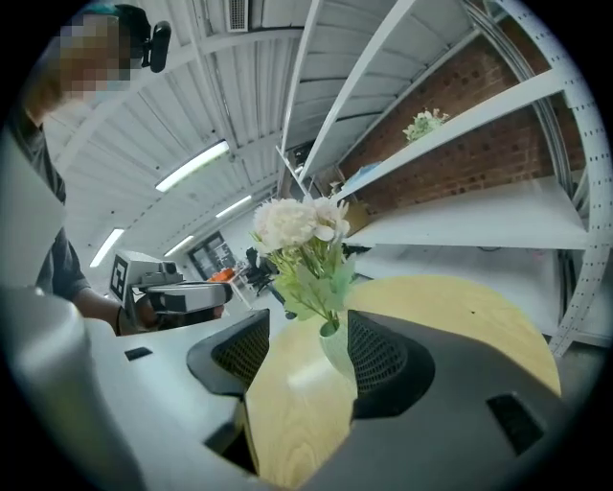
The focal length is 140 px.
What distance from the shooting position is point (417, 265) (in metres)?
1.039

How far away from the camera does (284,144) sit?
4.706 feet

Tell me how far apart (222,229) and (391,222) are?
5.242 meters

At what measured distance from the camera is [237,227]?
4.872 meters

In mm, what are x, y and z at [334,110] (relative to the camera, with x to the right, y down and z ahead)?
(156, -735, 627)

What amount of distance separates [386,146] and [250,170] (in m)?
3.419

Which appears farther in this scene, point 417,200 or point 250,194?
point 250,194

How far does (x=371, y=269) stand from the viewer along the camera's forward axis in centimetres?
144.5

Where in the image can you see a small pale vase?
(335, 346)

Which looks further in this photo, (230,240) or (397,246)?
(230,240)

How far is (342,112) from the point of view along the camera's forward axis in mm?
700

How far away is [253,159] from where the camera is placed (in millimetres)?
3099

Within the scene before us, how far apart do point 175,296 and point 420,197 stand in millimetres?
1609

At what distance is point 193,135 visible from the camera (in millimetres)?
1483

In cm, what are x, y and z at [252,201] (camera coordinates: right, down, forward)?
(-190.5, -147.0, 481.9)

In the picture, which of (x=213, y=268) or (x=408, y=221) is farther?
(x=213, y=268)

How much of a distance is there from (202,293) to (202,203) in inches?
176.22

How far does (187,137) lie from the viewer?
142.9 centimetres
